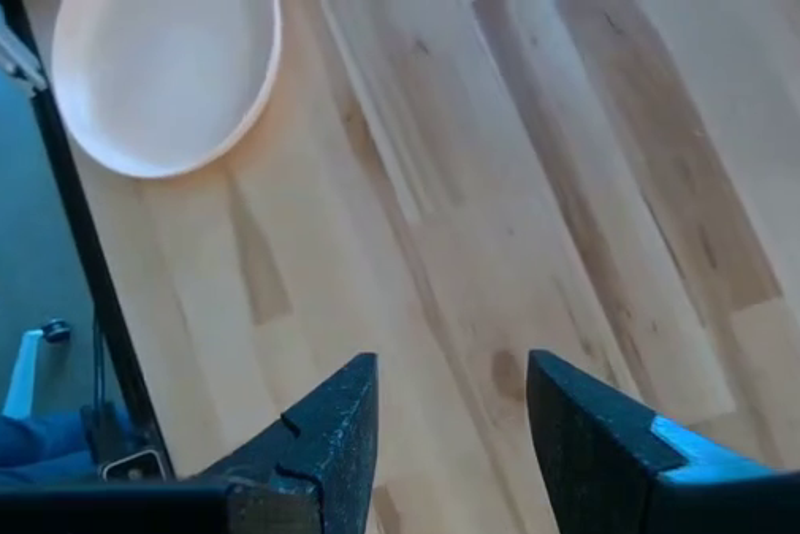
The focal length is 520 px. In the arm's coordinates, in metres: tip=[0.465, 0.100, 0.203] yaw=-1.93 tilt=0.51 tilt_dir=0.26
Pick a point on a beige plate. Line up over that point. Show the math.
Beige plate: pixel (163, 64)
Going straight down, the gripper lands at: (533, 333)
Gap right in the picture ≈ -0.261 m
Gap up in the picture ≈ 0.195 m
Picture right, in the arm's axes = (cos(yaw), sin(yaw)) = (cos(-1.93), sin(-1.93)) = (-0.352, -0.936)
Picture up, in the arm's axes = (-sin(yaw), cos(yaw)) = (0.936, -0.352)
Move = gap right × picture right + gap up × picture up = -0.261 × (-0.352, -0.936) + 0.195 × (0.936, -0.352) = (0.274, 0.176) m
Goal = tip + move = (0.465, 0.100) + (0.274, 0.176) = (0.739, 0.276) m
Length of the move = √(0.274² + 0.176²) = 0.326 m
Already lined up (within 0.02 m)? 0.326 ≥ 0.02, so no
